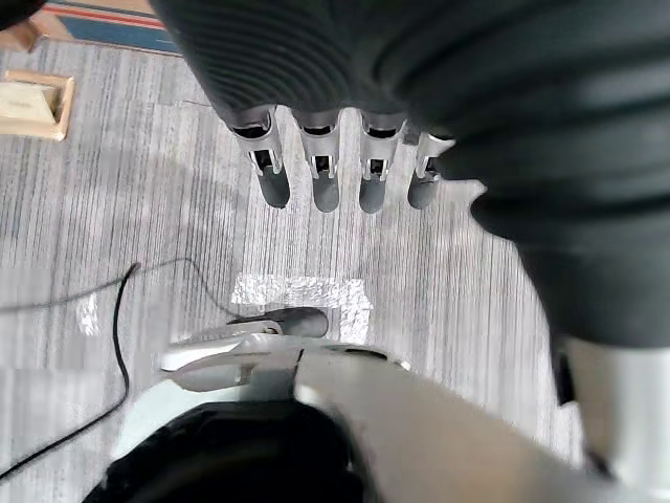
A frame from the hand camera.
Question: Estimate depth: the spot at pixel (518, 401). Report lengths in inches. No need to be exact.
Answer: Around 26 in.

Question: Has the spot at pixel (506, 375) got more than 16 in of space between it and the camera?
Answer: Yes.

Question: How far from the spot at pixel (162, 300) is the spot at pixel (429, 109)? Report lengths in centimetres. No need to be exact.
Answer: Around 60 cm.

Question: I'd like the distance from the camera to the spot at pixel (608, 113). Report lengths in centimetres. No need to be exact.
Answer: Around 4 cm.

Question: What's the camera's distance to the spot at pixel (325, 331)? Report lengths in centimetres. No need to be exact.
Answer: Around 59 cm.

